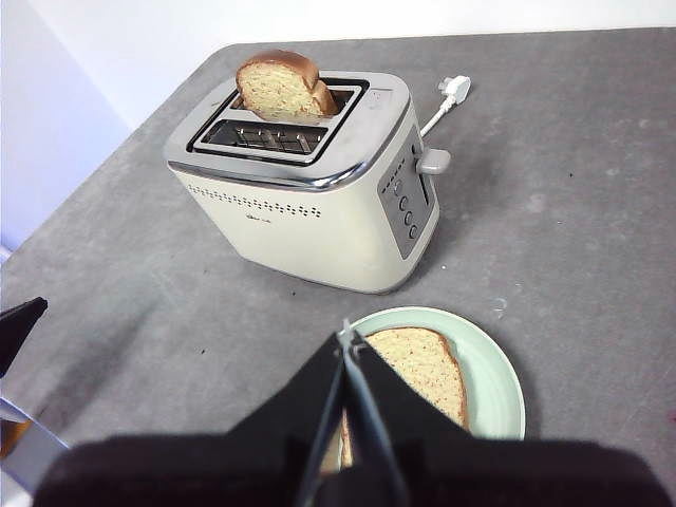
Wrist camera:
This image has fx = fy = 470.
**Question:** Not the pixel distance, the real one: how far is the spot at x=588, y=276 from the spot at x=325, y=45, in inches? Answer in JSON.
**Answer:** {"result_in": 26.8}

**Question:** Of the two, the spot at x=588, y=276 and the spot at x=325, y=45, which one is farther back? Answer in JSON.
**Answer:** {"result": "spot at x=325, y=45"}

**Question:** Give the depth of the spot at x=319, y=163 relative to the camera. Use inches. Answer in JSON.
**Answer:** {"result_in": 15.6}

**Question:** How far is the spot at x=575, y=307 from where the picture was taken, in inches? Answer in JSON.
**Answer:** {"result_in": 17.3}

**Question:** Given 30 inches, is the spot at x=483, y=223 nearer the camera than that? Answer in JSON.
**Answer:** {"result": true}

**Question:** How far does the spot at x=332, y=126 sit from the spot at x=575, y=307, in inches? Answer in JSON.
**Answer:** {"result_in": 10.9}

**Question:** What distance separates the spot at x=332, y=126 from the camera, in inches? Answer in JSON.
**Answer:** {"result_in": 16.6}

